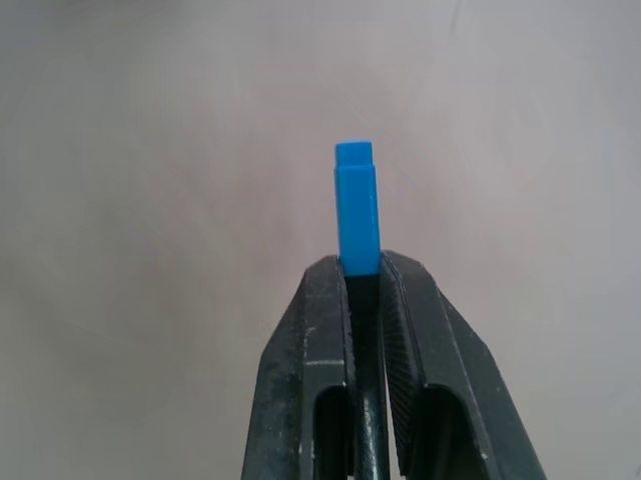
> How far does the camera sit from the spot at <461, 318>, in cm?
7.0 cm
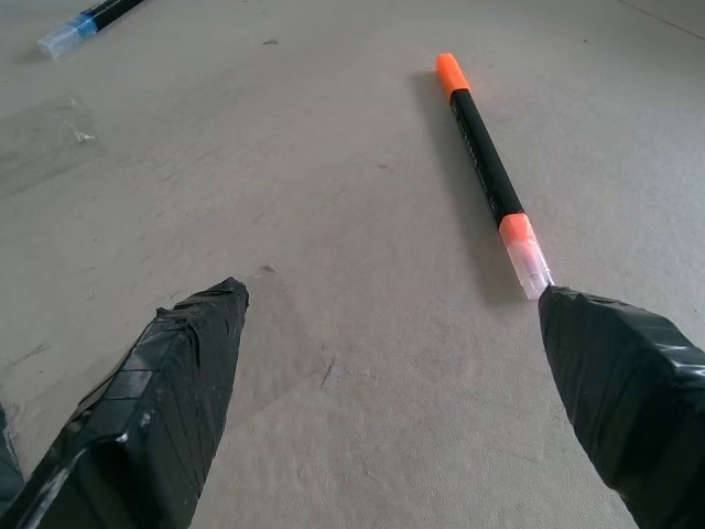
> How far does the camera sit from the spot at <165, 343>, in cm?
6.9 cm
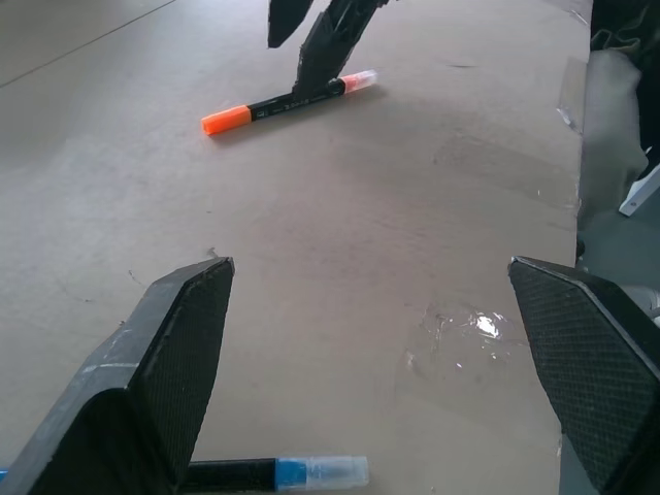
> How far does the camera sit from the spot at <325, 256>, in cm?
19.9 cm
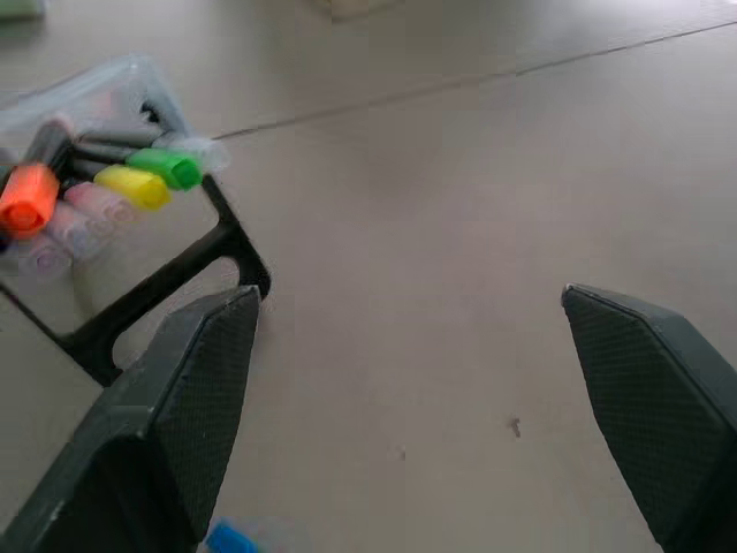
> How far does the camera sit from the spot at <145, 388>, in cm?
6.1 cm
